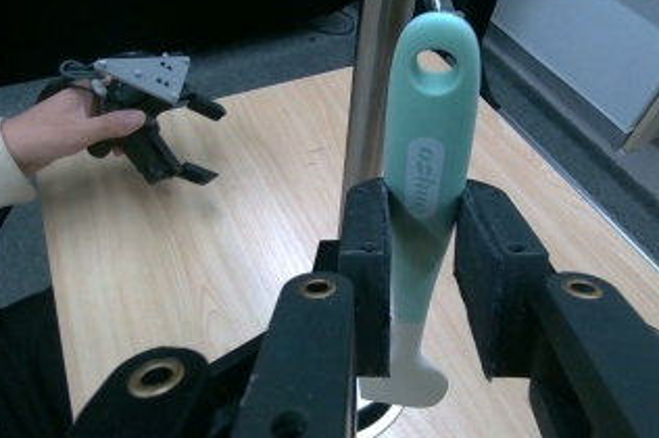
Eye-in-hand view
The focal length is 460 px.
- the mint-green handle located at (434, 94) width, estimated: 1.8 centimeters
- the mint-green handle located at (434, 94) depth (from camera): 8.6 centimeters
